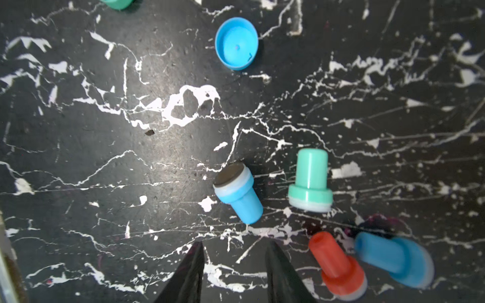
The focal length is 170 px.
- A tight bounding box around the blue cap at (236, 36) must grow to also include the teal cap at (310, 197). Which side edge has to be pushed outward, the left or right one?
- right
- Suppose the teal cap at (310, 197) stays put and the blue cap at (236, 36) gets nudged toward it. Seen from the camera, does the blue cap at (236, 36) slide right or left?
- right
